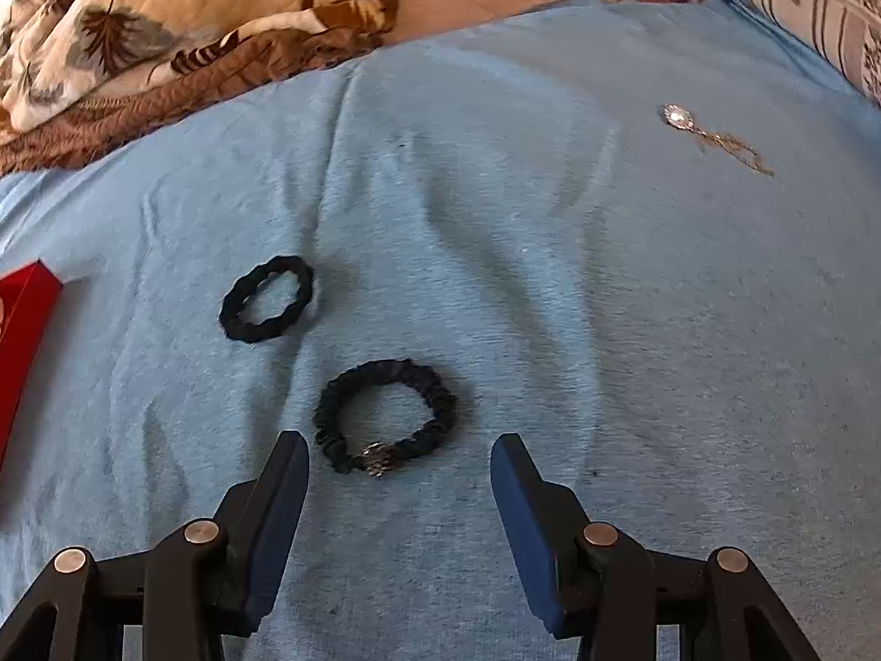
| width across the black scrunchie at (244, 289) | 6 cm |
| camera range to the red tray at (30, 289) | 29 cm |
